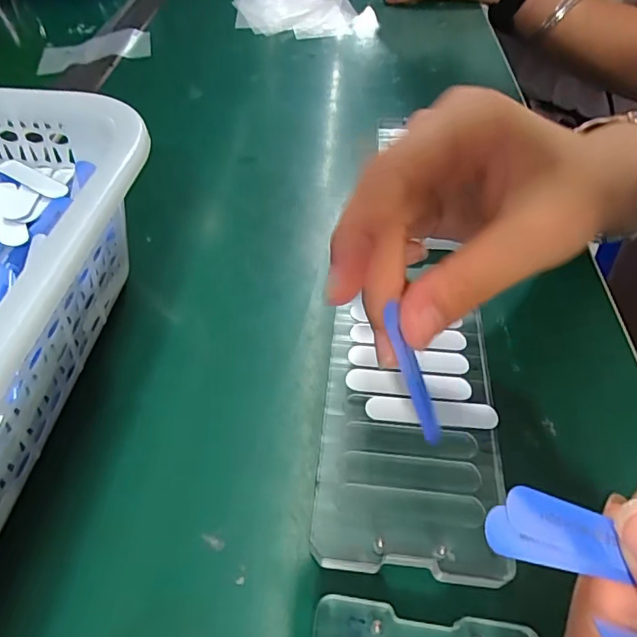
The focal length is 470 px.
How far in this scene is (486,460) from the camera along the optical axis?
182 millimetres

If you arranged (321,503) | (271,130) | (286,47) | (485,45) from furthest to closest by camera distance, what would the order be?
(485,45), (286,47), (271,130), (321,503)

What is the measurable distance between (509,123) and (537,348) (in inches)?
4.42

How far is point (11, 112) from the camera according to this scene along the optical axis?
0.215m

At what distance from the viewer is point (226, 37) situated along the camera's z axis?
42.7 cm

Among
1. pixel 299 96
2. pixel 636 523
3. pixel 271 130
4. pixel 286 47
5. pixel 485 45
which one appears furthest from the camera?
pixel 485 45

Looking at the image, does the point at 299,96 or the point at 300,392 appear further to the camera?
the point at 299,96

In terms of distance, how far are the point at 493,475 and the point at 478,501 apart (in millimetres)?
11

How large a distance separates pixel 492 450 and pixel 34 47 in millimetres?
730

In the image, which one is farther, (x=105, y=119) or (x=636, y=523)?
(x=105, y=119)

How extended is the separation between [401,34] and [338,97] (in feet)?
0.467

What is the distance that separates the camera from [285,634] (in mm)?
162

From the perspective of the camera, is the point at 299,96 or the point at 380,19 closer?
the point at 299,96

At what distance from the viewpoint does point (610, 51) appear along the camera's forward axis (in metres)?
0.425

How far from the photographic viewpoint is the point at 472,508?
6.77 inches

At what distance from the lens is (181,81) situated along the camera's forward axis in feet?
1.254

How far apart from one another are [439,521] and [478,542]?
0.014 meters

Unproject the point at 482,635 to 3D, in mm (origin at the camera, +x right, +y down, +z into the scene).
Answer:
(50, 96, 151)

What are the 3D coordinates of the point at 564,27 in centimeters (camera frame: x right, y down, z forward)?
(24.4, -28.9, 44.1)

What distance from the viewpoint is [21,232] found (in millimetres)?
192

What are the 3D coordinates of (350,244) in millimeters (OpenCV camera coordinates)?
(9, -22, 134)

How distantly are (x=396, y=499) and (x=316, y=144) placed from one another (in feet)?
0.799

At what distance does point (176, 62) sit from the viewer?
402mm
